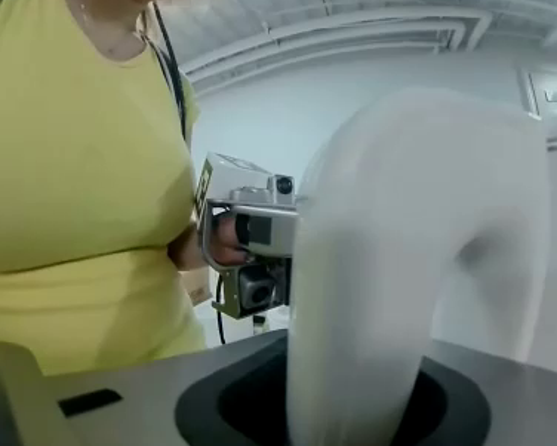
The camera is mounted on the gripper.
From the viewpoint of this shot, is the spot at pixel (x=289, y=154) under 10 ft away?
yes
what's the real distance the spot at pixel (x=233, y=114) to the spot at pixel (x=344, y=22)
5.0 ft
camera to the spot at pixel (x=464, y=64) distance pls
4.2 ft
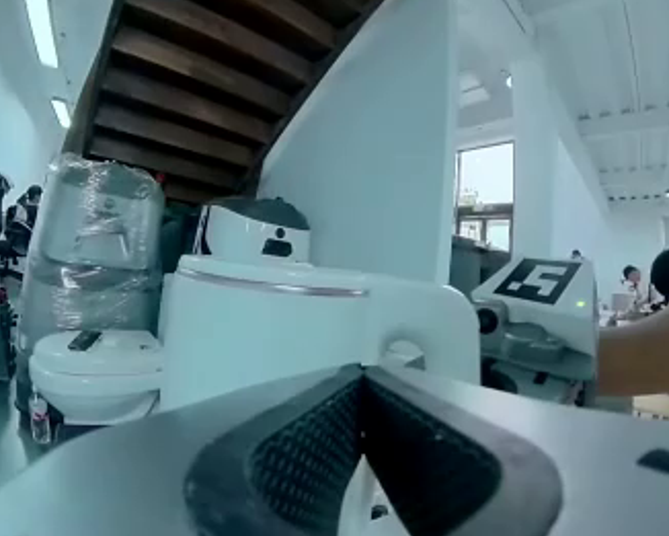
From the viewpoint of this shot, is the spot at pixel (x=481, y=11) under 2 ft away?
no
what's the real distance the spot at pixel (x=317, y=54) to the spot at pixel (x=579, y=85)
7.8 ft
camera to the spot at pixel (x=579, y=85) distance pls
6.5 ft
